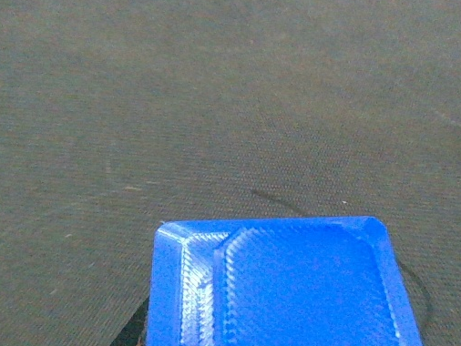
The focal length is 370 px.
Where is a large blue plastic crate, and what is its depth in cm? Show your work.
Pixel: (282, 324)
Edge pixels: (148, 320), (414, 320)
Apparent size = 414 - 148 = 266 px
Physical size ≈ 4.5 cm
Depth = focal length * physical size / apparent size = 370 * 4.5 / 266 = 6.3 cm
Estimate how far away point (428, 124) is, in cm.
22.2
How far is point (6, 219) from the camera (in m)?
0.180
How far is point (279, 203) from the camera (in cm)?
18.9
